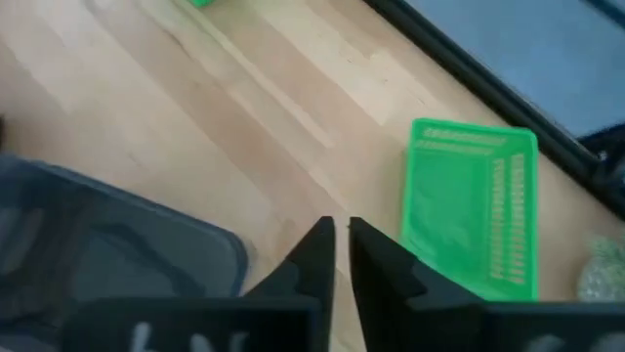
required fingertip move to reach the grey basket at pixel (107, 243) (millimetres; count right and down and forward as positive) = [-213, 114, 170]
